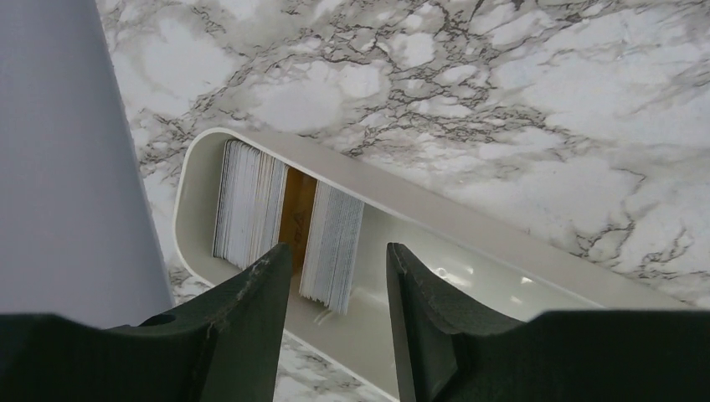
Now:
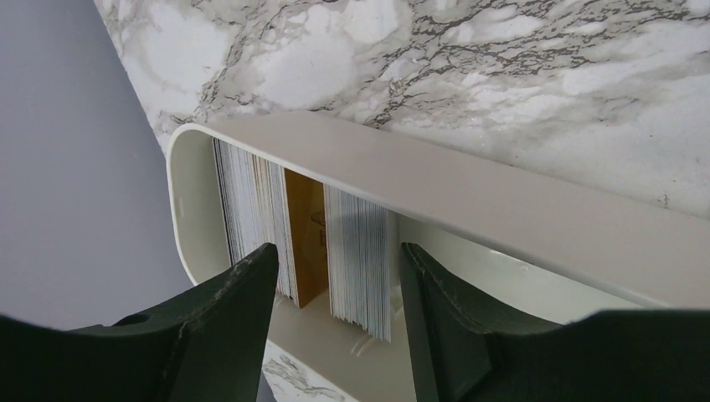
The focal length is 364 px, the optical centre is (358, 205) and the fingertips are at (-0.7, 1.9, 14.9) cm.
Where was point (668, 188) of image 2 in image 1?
[530, 224]
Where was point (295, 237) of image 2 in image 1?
[282, 229]
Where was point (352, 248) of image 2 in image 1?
[329, 241]
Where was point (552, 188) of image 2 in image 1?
[467, 214]
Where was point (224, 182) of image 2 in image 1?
[226, 177]
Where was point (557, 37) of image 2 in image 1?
[479, 122]
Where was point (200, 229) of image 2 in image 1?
[195, 213]
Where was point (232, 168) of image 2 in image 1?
[237, 168]
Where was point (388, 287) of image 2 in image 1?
[352, 273]
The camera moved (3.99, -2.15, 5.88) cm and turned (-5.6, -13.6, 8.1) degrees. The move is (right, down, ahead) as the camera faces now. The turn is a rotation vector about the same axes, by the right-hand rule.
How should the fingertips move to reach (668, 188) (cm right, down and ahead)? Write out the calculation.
Match in image 1: (530, 224)
Lens distortion: small
Without the rotation = (530, 224) rotated by (5.6, 13.6, -8.1) degrees = (651, 153)
Disparity in y = 153 − 188 = -35 px
Pixels from centre = 153 − 205 = -52 px
Depth = (focal length × move down − pixels from centre × move ahead) / disparity = (364 × (-2.15) − (-52) × 5.88) / (-35) = (-782.6 − (-305.76)) / (-35) = -476.84 / (-35) = 13.6 cm
Right of the camera ≈ 11.8 cm
Down from the camera ≈ -0.6 cm
From the fingertips = (right, down, depth) − fingertips = (11.8, -0.6, 13.6) − (-0.7, 1.9, 14.9) = (12.5, -2.5, -1.3) cm
If I closed now, would that point be between the fingertips? no
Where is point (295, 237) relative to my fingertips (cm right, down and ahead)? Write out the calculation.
Match in image 1: (282, 229)
Lens distortion: small
Without the rotation = (282, 229) rotated by (5.6, 13.6, -8.1) degrees = (371, 197)
Disparity in x = 371 − 295 = 76 px
Pixels from centre = 371 − 358 = 13 px
Depth = (focal length × move right − pixels from centre × move ahead) / disparity = (364 × 3.99 − 13 × 5.88) / 76 = (1452.36 − 76.44) / 76 = 1375.92 / 76 = 18.1 cm
Right of the camera = (x − centre x) × depth / focal length = (295 − 358) × 18.1 / 364 = -3.1 cm
Down from the camera = (y − centre y) × depth / focal length = (237 − 205) × 18.1 / 364 = 1.6 cm
From the fingertips = (right, down, depth) − fingertips = (-3.1, 1.6, 18.1) − (-0.7, 1.9, 14.9) = (-2.4, -0.3, 3.2) cm
If I closed now, would that point be between the fingertips? no
